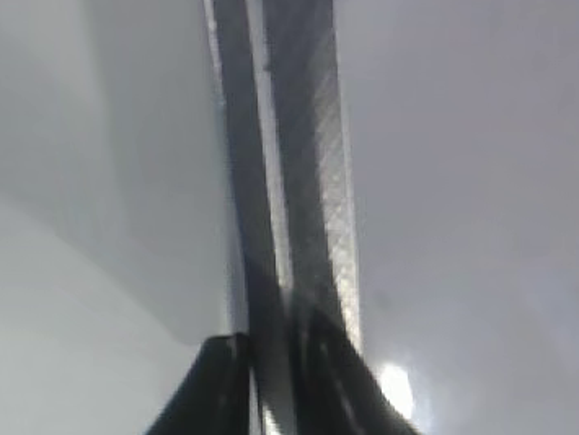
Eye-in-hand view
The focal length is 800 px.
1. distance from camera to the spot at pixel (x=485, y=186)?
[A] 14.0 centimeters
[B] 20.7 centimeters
A
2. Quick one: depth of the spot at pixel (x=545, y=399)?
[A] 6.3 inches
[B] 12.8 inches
A
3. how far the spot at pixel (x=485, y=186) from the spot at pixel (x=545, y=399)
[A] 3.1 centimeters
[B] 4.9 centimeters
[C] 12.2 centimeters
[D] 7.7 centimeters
B
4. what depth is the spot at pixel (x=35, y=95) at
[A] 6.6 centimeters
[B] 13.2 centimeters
B
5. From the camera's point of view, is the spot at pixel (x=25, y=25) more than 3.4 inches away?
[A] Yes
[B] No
A
